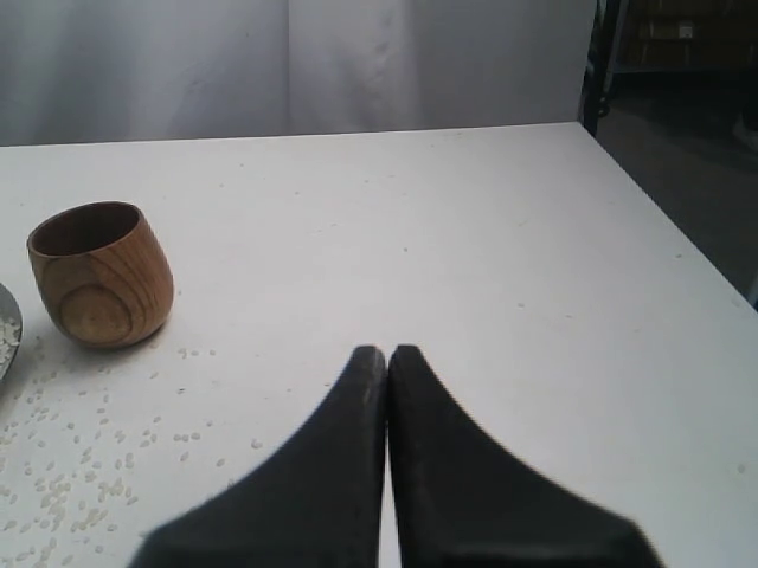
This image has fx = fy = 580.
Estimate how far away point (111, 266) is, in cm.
34.6
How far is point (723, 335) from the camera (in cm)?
40.9
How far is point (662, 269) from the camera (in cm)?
47.6
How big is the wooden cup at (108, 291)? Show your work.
Real size ≈ 9.6 cm
Endpoints: (80, 206), (126, 346)
Apparent size = √((126 − 80)² + (346 − 206)²) = 147 px
